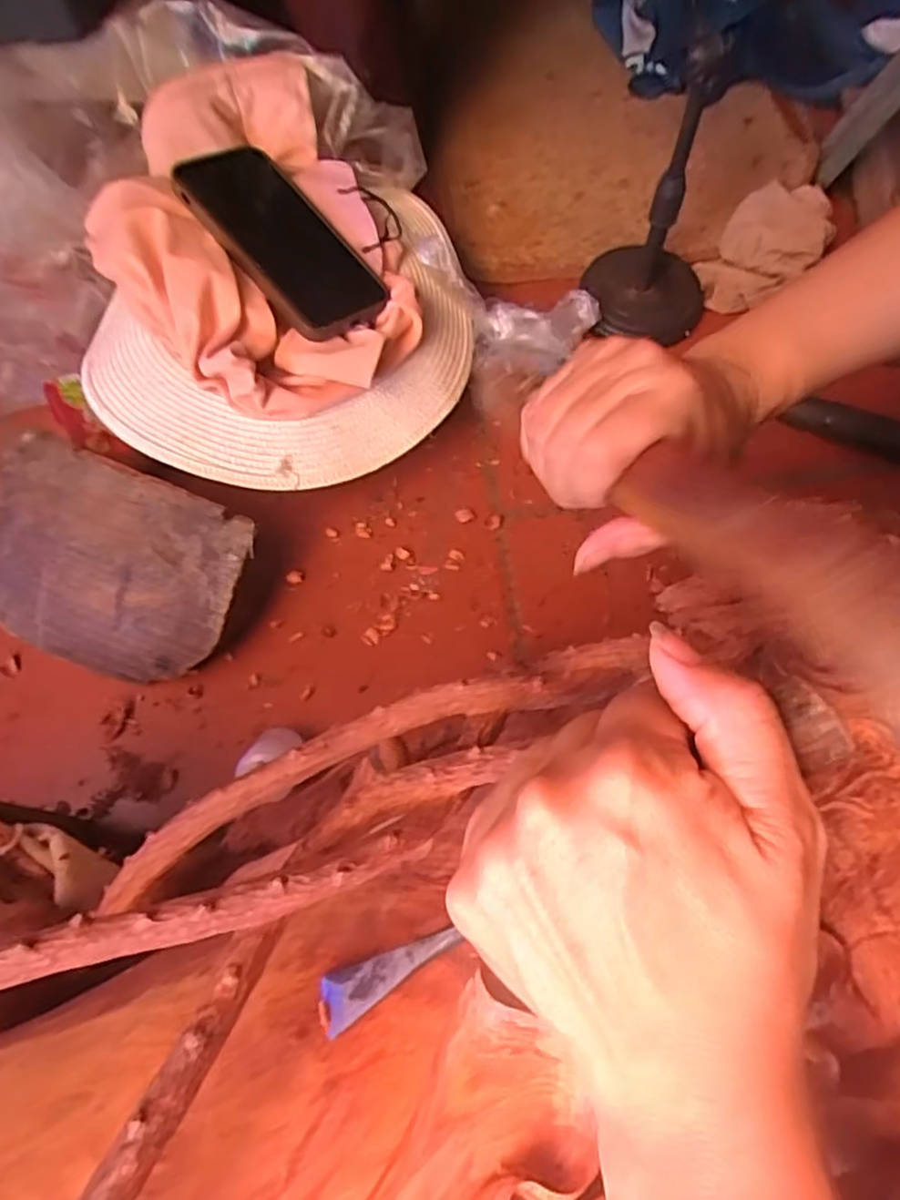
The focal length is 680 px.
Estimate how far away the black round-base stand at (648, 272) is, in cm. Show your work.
Endpoints: (694, 40), (669, 347)
True size ≈ 24.2 cm
Size in pixels = √((694 − 669)² + (347 − 40)²) = 308 px
Depth = focal length × true size ÷ size in pixels = 680 × 24.2 ÷ 308 = 53.4 cm
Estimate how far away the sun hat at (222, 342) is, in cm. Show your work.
Endpoints: (281, 51), (281, 491)
True size ≈ 32.5 cm
Size in pixels = 491 − 51 = 440 px
Depth = focal length × true size ÷ size in pixels = 680 × 32.5 ÷ 440 = 50.2 cm
